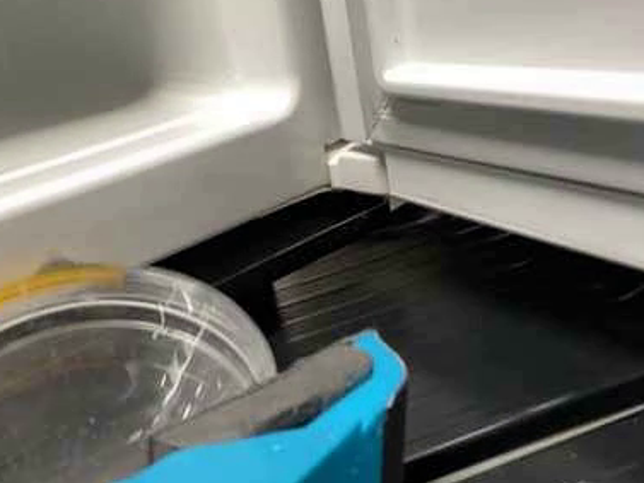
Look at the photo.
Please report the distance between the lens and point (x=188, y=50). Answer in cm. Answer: Approximately 32.9 cm.
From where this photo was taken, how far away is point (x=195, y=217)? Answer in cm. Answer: Depth: 26.7 cm.
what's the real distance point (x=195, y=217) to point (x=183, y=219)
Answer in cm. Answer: Around 0.5 cm, point to point.
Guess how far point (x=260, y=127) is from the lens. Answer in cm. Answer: About 27.8 cm from the camera.
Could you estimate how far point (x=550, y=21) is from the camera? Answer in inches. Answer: 7.7 in, roughly.
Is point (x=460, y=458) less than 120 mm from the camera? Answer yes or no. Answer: no
